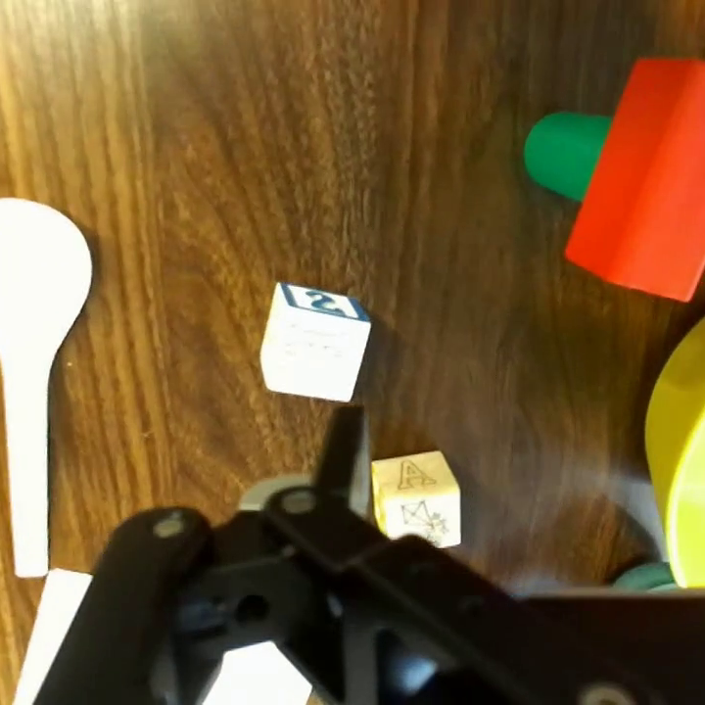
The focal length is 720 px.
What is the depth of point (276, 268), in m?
0.262
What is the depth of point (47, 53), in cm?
21.7
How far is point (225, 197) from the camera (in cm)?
24.7
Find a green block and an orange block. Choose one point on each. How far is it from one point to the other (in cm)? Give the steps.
Green block: at (565, 155), depth ≈ 24.2 cm
Orange block: at (673, 181), depth ≈ 19.1 cm
Difference in the image plane ≈ 2.8 cm
Depth difference = 24.2 − 19.1 = 5.1 cm
Distance = √(difference in the image plane² + depth difference²) = √(2.8² + 5.1²) = 5.8 cm
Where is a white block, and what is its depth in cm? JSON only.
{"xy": [313, 344], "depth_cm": 24.4}
